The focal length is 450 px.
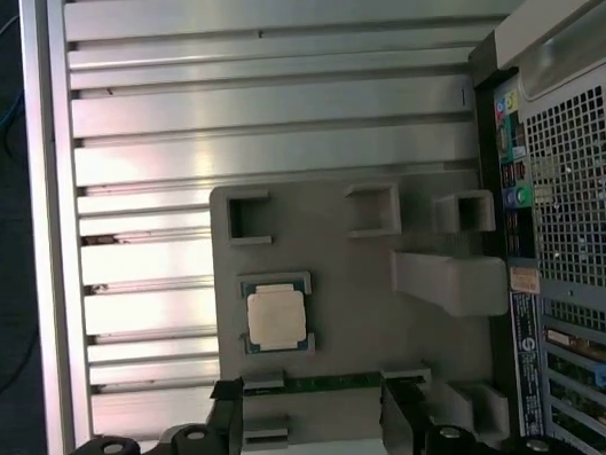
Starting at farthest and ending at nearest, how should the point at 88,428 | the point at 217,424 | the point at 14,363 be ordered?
the point at 14,363, the point at 88,428, the point at 217,424

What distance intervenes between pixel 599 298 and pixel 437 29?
0.789 ft

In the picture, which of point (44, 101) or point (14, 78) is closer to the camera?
point (44, 101)

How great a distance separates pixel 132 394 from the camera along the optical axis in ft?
1.17

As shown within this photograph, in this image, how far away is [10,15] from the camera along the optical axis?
3.757ft

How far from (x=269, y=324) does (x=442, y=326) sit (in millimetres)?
138

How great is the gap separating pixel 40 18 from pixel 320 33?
228 mm

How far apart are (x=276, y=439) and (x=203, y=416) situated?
6.5cm

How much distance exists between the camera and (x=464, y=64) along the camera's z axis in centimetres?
37.6

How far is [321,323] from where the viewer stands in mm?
359

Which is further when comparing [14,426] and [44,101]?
[14,426]

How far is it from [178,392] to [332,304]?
0.14 meters

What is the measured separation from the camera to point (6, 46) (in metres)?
1.14

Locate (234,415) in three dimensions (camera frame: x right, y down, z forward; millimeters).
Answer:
(-19, 53, 127)

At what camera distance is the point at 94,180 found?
1.169 ft

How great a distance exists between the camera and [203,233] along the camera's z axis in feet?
1.19

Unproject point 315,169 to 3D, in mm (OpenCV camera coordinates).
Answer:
(10, -47, 367)

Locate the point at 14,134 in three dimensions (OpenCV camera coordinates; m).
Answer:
(-0.741, -0.238, 1.126)

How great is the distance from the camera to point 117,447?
0.318 feet

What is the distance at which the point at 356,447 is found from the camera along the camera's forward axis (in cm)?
36.6

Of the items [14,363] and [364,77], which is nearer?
[364,77]

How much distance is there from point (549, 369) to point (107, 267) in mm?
350

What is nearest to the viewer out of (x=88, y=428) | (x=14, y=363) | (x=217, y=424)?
(x=217, y=424)
